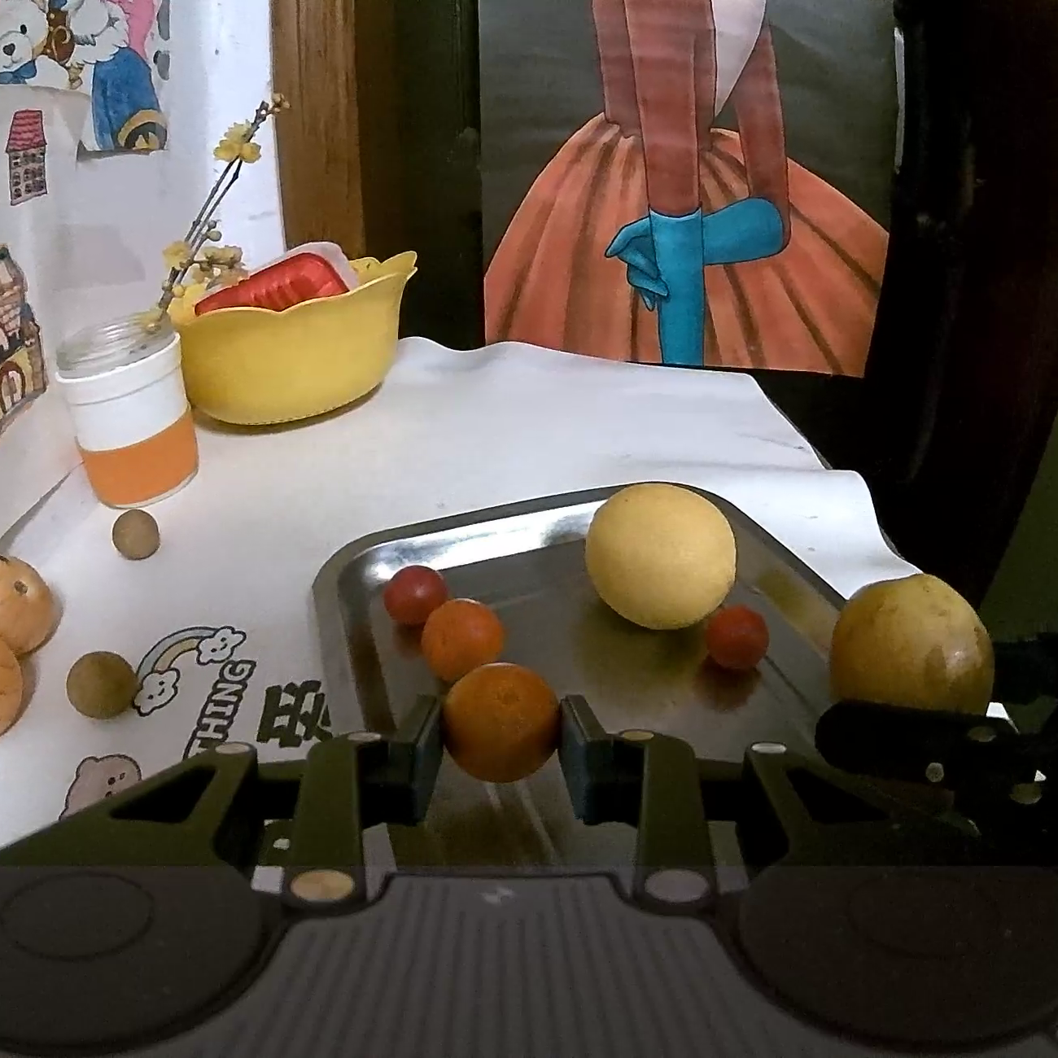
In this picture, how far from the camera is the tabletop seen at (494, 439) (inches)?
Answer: roughly 15.4 inches
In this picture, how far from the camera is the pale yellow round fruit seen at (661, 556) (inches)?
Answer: roughly 8.3 inches
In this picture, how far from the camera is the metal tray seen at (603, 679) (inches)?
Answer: roughly 8.6 inches
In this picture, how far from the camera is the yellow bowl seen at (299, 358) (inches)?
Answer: roughly 14.2 inches
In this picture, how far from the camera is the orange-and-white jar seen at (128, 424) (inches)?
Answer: roughly 11.7 inches
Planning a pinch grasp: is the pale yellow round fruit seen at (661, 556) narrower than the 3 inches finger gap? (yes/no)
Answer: yes
